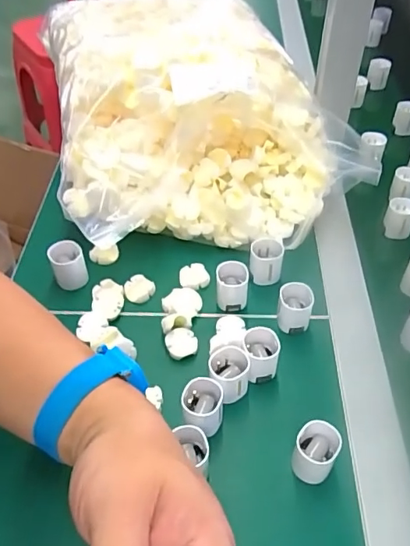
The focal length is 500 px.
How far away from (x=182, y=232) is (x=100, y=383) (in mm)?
244

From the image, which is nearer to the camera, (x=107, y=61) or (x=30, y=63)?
(x=107, y=61)

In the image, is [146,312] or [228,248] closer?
[146,312]

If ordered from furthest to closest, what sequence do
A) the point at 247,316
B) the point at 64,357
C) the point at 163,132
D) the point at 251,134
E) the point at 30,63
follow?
the point at 30,63 → the point at 251,134 → the point at 163,132 → the point at 247,316 → the point at 64,357

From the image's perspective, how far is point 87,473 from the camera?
0.216 meters

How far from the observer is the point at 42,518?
13.40 inches

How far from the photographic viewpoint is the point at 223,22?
569 mm

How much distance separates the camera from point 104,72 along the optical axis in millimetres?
475

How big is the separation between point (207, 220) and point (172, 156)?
0.069 meters

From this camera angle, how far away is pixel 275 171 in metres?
0.538

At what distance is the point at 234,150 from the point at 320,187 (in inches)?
4.87

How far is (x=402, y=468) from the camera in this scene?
404 millimetres

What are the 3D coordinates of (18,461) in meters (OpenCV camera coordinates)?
(-0.131, 0.133, 0.354)

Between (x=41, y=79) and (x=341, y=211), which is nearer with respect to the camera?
(x=341, y=211)

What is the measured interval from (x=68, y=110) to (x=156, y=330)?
9.37 inches

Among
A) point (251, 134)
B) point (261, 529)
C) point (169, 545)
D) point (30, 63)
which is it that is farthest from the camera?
point (30, 63)

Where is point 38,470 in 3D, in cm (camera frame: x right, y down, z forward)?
(-11.7, 14.0, 35.3)

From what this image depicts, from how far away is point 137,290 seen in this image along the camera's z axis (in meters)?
0.461

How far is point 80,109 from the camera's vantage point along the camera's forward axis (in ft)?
1.599

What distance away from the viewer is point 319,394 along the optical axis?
39.8 cm

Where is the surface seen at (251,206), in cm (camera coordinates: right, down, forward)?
(4.6, -6.4, 48.5)

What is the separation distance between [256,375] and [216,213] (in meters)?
0.175

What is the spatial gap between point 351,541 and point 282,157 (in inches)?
14.90
